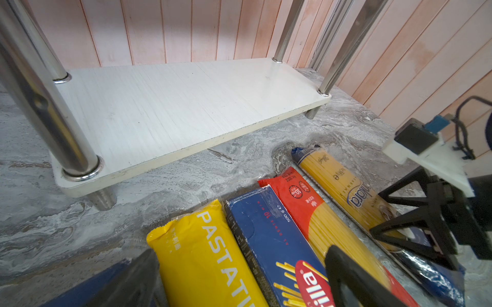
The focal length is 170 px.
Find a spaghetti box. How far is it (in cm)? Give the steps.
Location: (287, 269)
Opposite edges: (250, 268), (306, 240)
Size in the image = √((306 − 250)² + (268 − 240)²) = 63 px
True size ≈ 6.9 cm
Distance from the camera = focal length × true size / size in the image = 170 × 6.9 / 63 = 18.6 cm
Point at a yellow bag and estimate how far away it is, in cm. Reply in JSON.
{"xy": [207, 276], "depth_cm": 16.3}
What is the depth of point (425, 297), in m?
0.23
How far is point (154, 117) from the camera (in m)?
0.22
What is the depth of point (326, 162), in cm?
31.9
